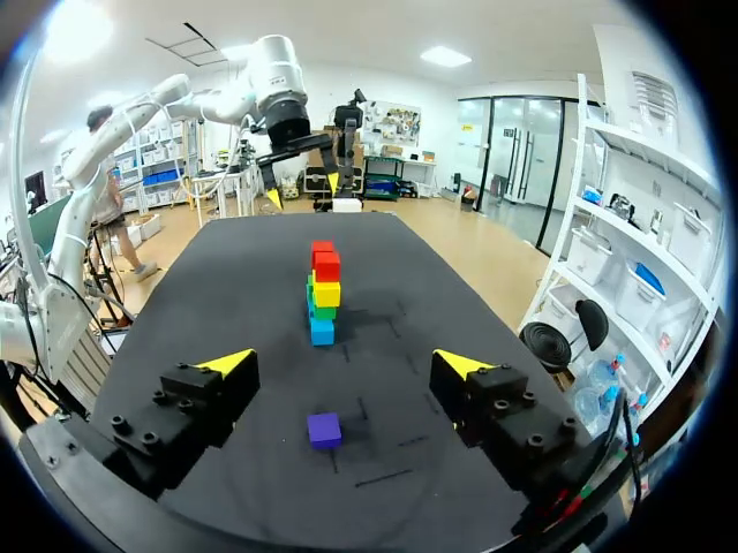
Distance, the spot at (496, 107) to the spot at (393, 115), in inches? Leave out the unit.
76.6
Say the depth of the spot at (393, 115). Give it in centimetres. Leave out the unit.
383.4
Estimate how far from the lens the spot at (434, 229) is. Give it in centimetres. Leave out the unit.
294.3
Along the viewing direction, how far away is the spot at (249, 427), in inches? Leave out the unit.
8.2
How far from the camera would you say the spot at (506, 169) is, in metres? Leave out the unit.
3.283
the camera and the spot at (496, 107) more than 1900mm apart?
Yes
